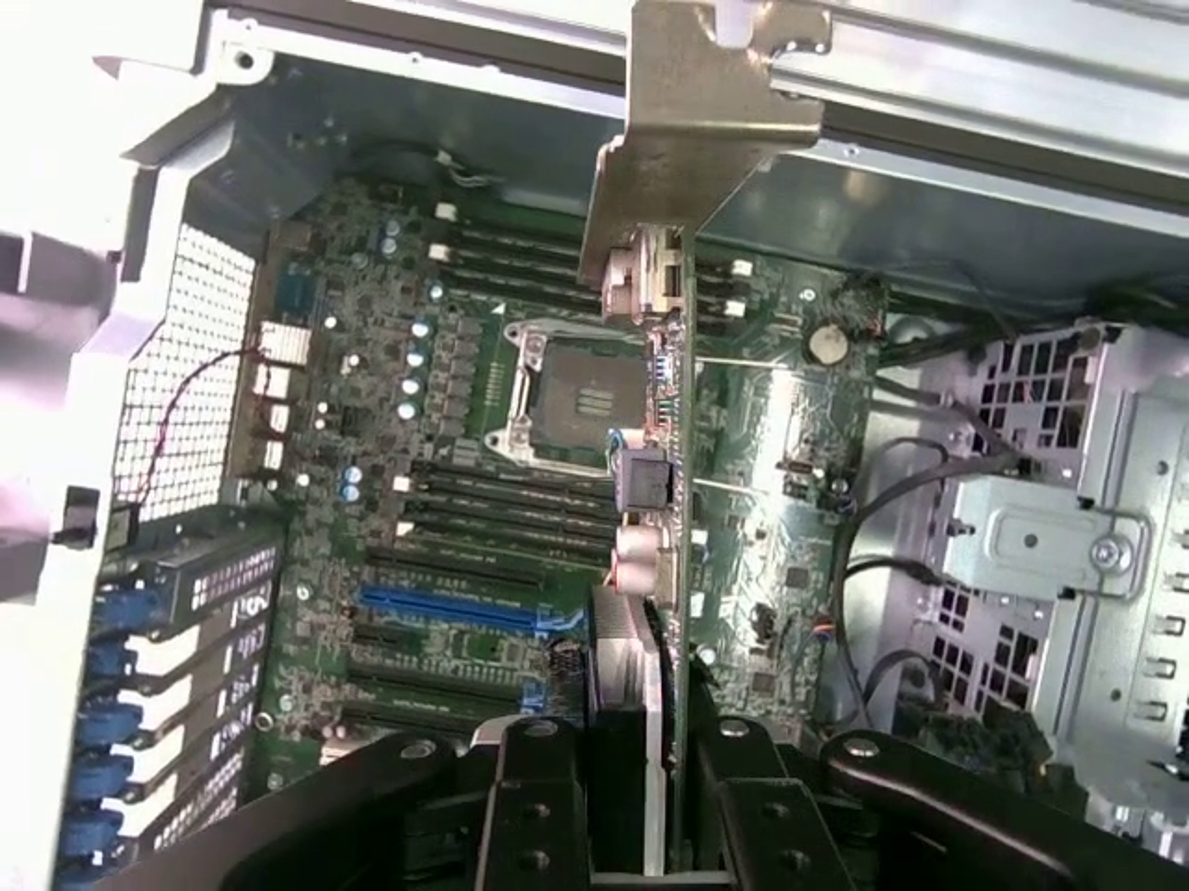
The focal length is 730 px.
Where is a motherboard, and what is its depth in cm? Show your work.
Pixel: (459, 398)
Opposite edges: (268, 486), (849, 497)
Size in pixels = sqrt((849 - 268)^2 + (497 - 486)^2) = 581 px
Real size: about 29.3 cm
Distance from the camera = focal length * real size / size in pixels = 730 * 29.3 / 581 = 36.8 cm
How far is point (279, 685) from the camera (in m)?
0.373
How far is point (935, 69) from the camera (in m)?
0.390
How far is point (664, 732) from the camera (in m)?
0.116
